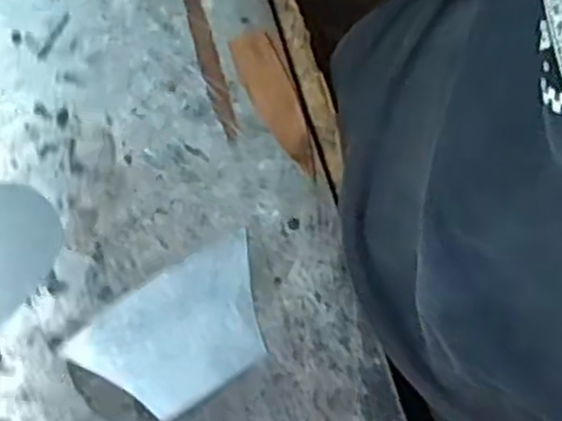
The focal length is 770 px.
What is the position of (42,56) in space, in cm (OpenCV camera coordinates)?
(-15.3, -9.9, 47.6)

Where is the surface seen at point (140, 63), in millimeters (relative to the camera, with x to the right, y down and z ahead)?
(-90, -94, 484)

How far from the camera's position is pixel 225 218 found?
47.4 centimetres

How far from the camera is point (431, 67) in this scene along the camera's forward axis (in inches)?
15.05

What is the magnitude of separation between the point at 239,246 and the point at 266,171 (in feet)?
0.161

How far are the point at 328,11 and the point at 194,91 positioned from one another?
1025mm

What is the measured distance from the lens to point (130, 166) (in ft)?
1.555

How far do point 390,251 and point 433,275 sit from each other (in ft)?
0.222

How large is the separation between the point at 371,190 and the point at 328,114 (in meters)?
0.094

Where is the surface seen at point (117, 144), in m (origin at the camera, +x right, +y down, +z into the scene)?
(-0.103, -0.042, 0.475)

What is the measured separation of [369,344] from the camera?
473 millimetres

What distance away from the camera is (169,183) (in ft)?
1.558

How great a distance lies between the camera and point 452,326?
0.362m

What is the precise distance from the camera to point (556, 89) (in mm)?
274

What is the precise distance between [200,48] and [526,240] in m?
0.256

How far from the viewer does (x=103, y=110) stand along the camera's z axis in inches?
18.77

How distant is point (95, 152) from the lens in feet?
1.550
